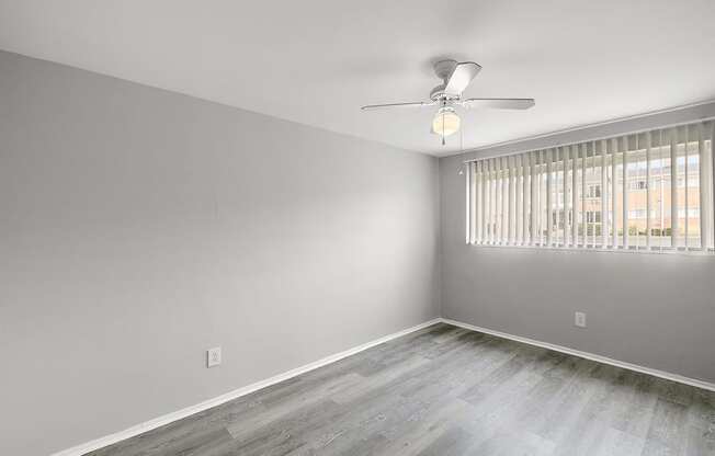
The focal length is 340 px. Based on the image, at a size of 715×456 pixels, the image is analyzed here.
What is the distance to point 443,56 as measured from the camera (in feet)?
6.20

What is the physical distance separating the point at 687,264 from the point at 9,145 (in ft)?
15.5

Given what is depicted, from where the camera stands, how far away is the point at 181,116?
94.3 inches

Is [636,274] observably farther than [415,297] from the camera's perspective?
No

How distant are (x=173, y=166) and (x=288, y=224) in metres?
1.00

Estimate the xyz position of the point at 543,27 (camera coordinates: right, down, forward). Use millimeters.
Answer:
(895, -964, 1632)

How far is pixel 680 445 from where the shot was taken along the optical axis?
2.03 m

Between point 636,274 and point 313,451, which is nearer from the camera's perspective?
point 313,451

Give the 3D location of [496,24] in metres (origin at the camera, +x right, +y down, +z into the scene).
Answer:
(0.66, -0.96, 1.60)

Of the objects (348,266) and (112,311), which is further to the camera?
(348,266)

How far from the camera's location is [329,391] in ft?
8.84

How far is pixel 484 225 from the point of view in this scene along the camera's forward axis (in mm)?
4152

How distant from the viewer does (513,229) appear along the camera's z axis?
3.85 meters

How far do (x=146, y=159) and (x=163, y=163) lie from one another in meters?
0.11

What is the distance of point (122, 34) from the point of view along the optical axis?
1683mm

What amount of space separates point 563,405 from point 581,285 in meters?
1.33

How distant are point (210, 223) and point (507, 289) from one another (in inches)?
127

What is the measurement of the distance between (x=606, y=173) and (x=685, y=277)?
106cm

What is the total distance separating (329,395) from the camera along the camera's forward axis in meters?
2.65

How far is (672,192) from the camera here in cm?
281

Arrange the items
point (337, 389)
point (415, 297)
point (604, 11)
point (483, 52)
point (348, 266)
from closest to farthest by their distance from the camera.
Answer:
point (604, 11) → point (483, 52) → point (337, 389) → point (348, 266) → point (415, 297)

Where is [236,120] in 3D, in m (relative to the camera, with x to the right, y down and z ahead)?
(-0.96, -0.85, 2.67)

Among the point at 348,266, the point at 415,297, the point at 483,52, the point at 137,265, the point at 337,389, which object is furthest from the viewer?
the point at 415,297
